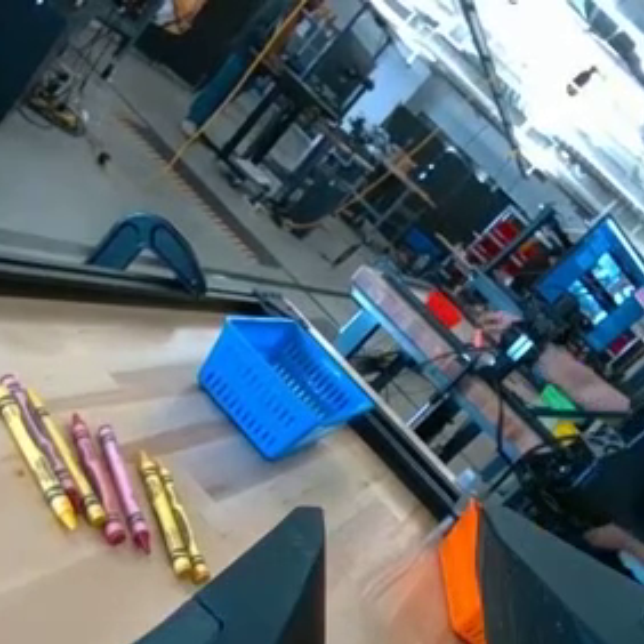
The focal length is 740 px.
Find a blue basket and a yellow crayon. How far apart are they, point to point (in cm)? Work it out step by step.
Blue basket: pixel (275, 380), depth ≈ 54.7 cm
Yellow crayon: pixel (5, 400), depth ≈ 37.9 cm
Gap across the image ≈ 12.5 cm
Depth gap = 54.7 - 37.9 = 16.8 cm
Straight-line distance = sqrt(gap across the image^2 + depth gap^2) = sqrt(12.5^2 + 16.8^2) = 20.9 cm
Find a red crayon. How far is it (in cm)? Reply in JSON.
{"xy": [87, 457], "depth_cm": 39.3}
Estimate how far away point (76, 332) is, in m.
0.498
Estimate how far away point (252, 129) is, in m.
4.615
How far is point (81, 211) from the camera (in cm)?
313.3
